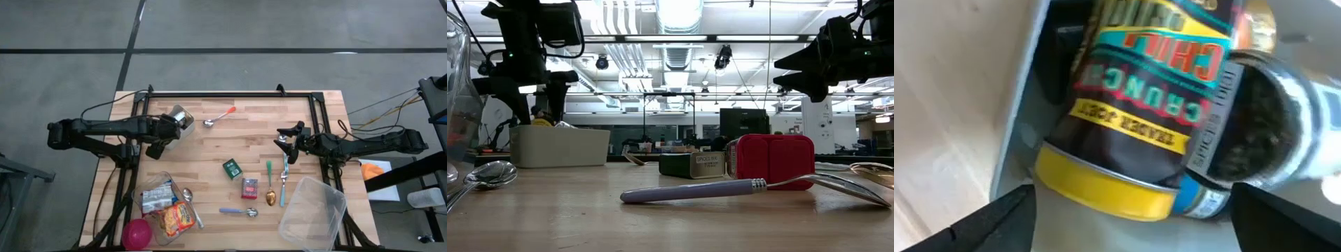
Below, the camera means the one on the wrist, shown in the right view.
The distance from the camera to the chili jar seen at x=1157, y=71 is 107 mm.
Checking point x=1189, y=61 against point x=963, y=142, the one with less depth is point x=1189, y=61.
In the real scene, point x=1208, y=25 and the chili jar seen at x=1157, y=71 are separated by 23 mm, point to point.
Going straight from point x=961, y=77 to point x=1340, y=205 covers 213 mm.
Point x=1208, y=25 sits 112 mm from the camera.
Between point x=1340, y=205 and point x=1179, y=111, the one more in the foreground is point x=1179, y=111.
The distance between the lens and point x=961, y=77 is 165 mm.
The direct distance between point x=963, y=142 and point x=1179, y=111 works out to 118 mm.
